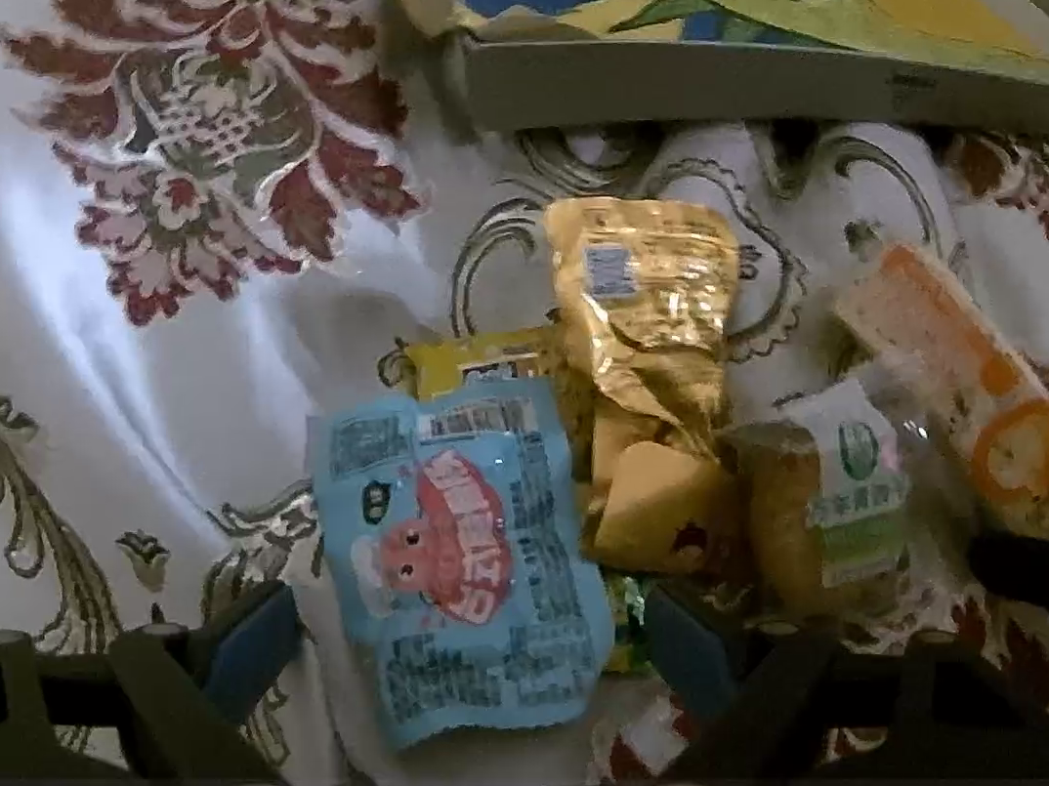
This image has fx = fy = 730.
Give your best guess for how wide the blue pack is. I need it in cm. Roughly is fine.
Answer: 6
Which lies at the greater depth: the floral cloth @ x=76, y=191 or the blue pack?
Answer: floral cloth
